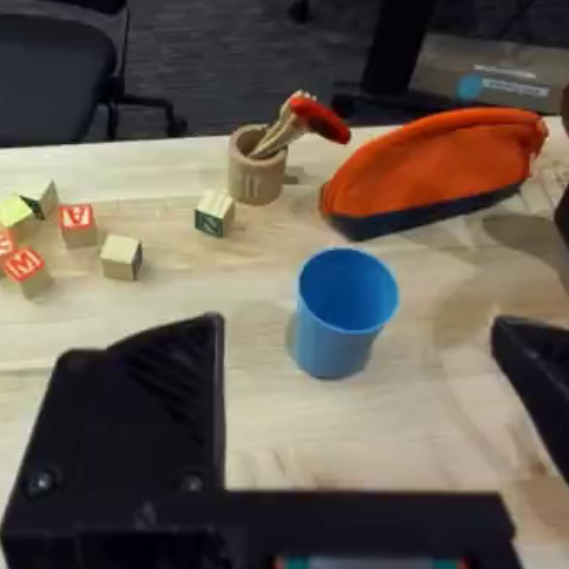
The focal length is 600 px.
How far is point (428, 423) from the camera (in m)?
0.501
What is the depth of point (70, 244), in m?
0.588
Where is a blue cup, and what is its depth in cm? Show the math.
Location: (347, 284)
Edge pixels: (339, 377), (352, 249)
Span in the image = √((352 − 339)² + (377 − 249)²) = 129 px
True span ≈ 10.7 cm
Depth = focal length × true span / span in the image = 600 × 10.7 / 129 = 49.8 cm
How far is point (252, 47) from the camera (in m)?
2.196
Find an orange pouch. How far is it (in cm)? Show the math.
Location: (447, 165)
Edge pixels: (321, 198), (542, 139)
Span in the image = √((542 − 321)² + (198 − 139)²) = 229 px
True span ≈ 23.1 cm
Depth = focal length × true span / span in the image = 600 × 23.1 / 229 = 60.5 cm
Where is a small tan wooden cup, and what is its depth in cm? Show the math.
Location: (254, 176)
Edge pixels: (230, 163), (286, 166)
Span in the image = √((286 − 230)² + (166 − 163)²) = 56 px
True span ≈ 5.6 cm
Depth = focal length × true span / span in the image = 600 × 5.6 / 56 = 60.0 cm
